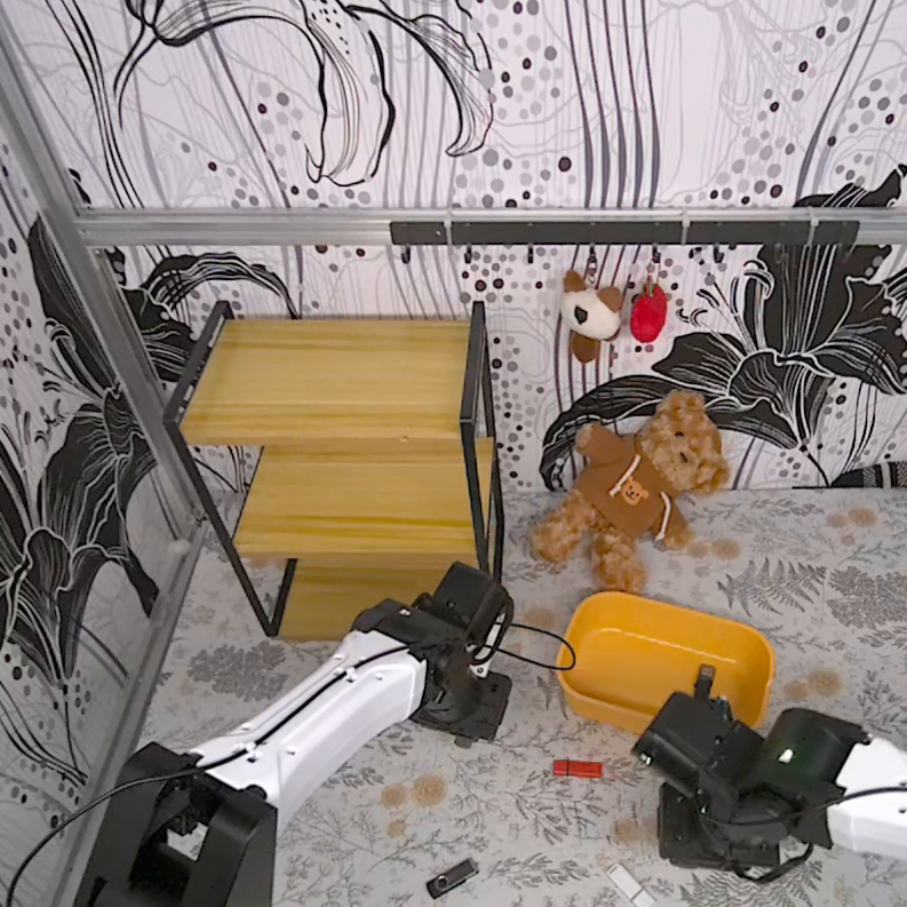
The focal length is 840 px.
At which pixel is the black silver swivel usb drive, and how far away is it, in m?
(464, 870), 0.882 m
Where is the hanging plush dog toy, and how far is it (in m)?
(593, 316), 0.962 m
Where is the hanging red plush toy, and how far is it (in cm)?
(649, 310), 96.0 cm
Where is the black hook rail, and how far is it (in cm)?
(402, 232), 91.9 cm
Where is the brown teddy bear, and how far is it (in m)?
(636, 491), 1.122 m
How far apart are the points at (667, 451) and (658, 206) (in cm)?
30.1
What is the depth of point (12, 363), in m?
0.855
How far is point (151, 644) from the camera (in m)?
1.139
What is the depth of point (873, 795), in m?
0.521
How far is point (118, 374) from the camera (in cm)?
106.3
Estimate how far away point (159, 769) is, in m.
0.472
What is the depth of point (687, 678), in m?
1.031
